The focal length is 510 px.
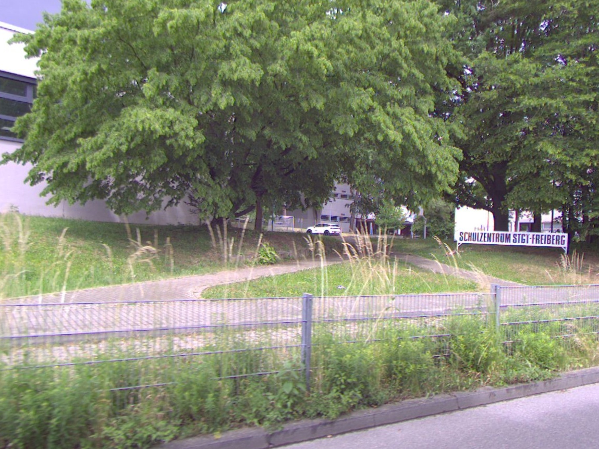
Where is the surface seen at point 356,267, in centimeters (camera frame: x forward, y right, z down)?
(1513, 165, 123)

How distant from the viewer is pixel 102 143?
1245 centimetres

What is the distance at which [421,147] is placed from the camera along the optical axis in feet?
52.3

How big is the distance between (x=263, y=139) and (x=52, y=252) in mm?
8452

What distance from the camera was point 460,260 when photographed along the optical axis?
1906 centimetres

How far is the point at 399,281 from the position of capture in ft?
46.2

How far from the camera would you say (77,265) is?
12.2m

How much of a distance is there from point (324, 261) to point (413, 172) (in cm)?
478

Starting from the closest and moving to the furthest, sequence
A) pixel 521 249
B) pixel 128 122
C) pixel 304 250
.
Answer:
pixel 128 122 < pixel 304 250 < pixel 521 249

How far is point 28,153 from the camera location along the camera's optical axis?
18283mm

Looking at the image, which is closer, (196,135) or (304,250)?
(196,135)

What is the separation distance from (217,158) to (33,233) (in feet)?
18.5

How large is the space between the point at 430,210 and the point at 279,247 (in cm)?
4775

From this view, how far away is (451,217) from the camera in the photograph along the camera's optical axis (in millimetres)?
62116

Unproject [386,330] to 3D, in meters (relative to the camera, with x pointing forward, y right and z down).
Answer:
(5.09, 0.85, 1.01)

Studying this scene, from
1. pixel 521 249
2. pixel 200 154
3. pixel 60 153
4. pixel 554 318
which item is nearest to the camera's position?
pixel 554 318

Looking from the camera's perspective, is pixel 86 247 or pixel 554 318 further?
pixel 86 247

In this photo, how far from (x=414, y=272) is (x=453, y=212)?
5568cm

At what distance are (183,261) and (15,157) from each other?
8.95 meters

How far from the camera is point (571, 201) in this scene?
2096cm

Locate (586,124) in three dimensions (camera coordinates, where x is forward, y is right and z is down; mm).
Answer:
(18763, 10075, -3366)

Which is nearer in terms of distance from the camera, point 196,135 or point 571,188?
point 196,135

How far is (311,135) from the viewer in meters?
16.5
